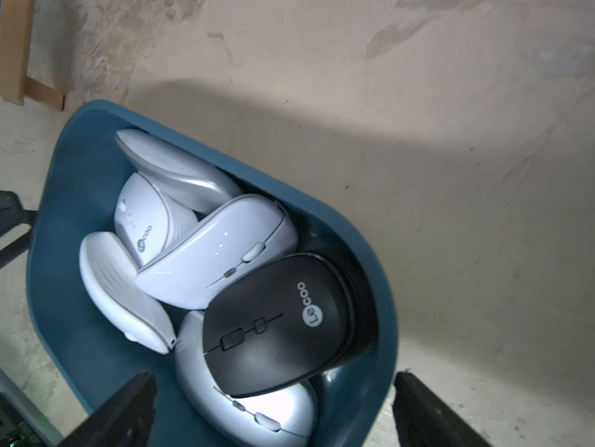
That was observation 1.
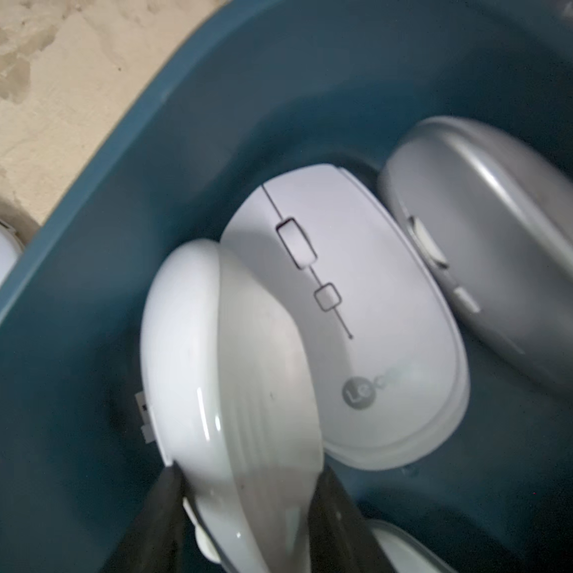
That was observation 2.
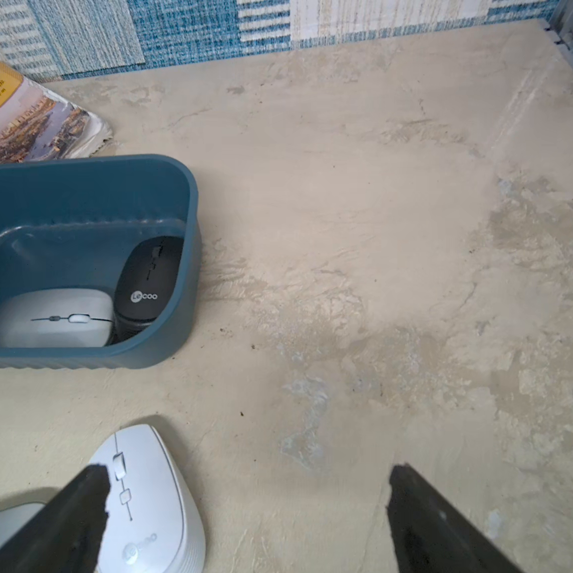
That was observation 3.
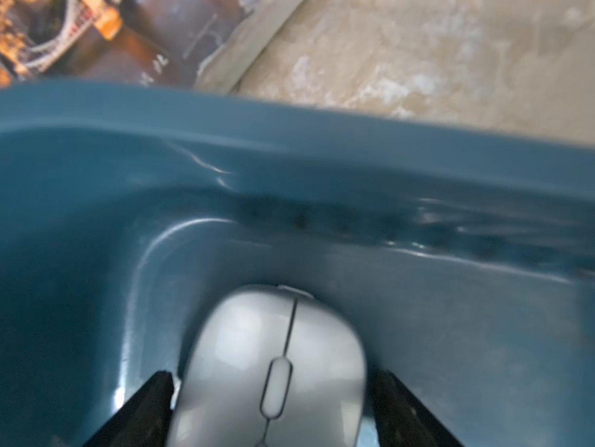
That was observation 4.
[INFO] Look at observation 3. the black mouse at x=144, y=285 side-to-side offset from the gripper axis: Left: 3 in
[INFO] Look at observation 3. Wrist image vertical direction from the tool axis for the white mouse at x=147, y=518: Down
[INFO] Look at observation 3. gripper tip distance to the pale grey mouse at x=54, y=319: 9 in
